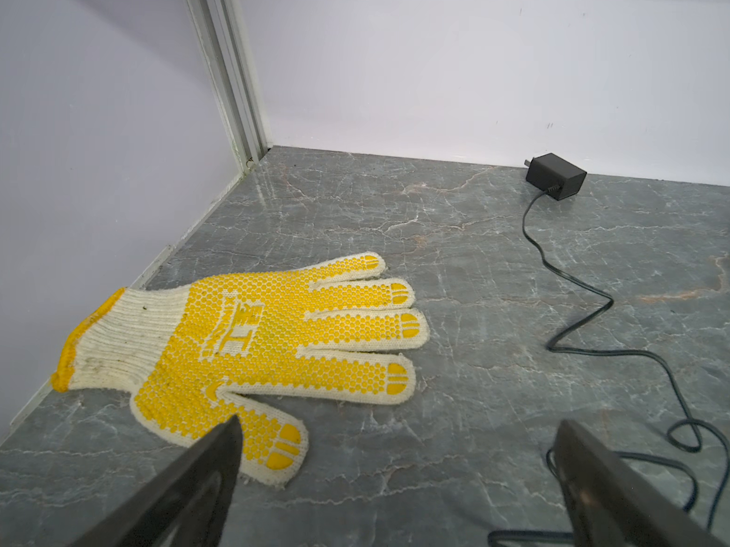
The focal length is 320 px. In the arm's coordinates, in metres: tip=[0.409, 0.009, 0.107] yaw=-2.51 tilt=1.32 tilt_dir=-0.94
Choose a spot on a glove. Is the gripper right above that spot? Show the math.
Glove: at (247, 344)
Going straight down, the gripper lands at: (384, 525)
Error right in the image ≈ -0.094 m
Error up in the image ≈ 0.091 m
Image right, in the arm's axes = (cos(yaw), sin(yaw)) = (cos(-2.51), sin(-2.51)) = (-0.807, -0.590)
Image up, in the arm's axes = (-sin(yaw), cos(yaw)) = (0.590, -0.807)
Move = error right · image right + error up · image up = -0.094 · (-0.807, -0.590) + 0.091 · (0.590, -0.807) = (0.130, -0.018) m
New position = tip + move = (0.409, 0.009) + (0.130, -0.018) = (0.539, -0.009) m
Distance to move = √(0.130² + (-0.018)²) = 0.131 m
Lined up (within 0.02 m)? 0.131 ≥ 0.02, so no
